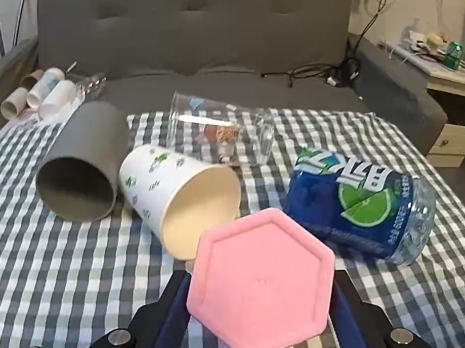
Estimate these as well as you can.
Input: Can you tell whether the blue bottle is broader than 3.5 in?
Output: No.
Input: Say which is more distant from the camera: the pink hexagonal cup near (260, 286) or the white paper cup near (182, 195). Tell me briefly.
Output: It's the white paper cup.
